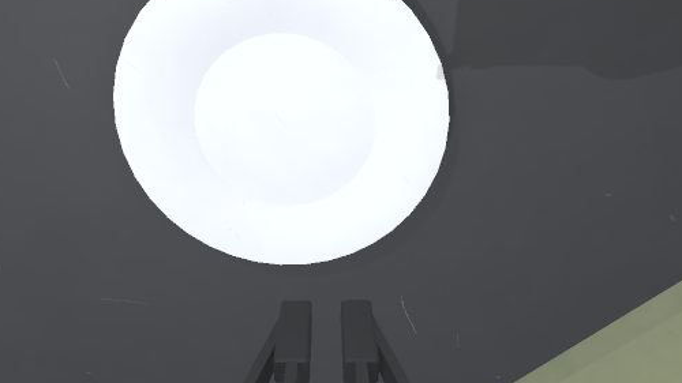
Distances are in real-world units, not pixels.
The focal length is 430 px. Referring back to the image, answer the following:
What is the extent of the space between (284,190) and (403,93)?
0.11 meters

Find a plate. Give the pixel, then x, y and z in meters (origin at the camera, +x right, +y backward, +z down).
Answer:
[281, 106], at (-0.039, -0.282, -0.055)

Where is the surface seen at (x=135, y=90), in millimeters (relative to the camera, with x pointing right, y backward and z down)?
(-126, -262, -62)

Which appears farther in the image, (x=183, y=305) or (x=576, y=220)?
(x=183, y=305)

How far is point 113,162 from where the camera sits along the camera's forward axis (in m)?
0.30

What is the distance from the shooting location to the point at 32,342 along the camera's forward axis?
0.39 metres

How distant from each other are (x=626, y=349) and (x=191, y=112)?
1.874ft

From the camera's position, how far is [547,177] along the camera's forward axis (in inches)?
12.66

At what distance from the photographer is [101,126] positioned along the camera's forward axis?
11.33 inches

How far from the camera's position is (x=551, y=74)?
0.28 meters

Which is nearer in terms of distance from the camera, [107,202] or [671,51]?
[671,51]

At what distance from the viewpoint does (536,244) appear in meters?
0.35

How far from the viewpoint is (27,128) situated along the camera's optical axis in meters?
0.29

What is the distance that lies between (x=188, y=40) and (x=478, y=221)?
241 millimetres

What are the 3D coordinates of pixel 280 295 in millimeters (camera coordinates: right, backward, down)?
(-53, -369, 90)

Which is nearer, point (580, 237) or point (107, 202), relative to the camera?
point (107, 202)

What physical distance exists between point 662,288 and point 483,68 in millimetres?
269

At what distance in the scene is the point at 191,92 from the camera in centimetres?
27.4
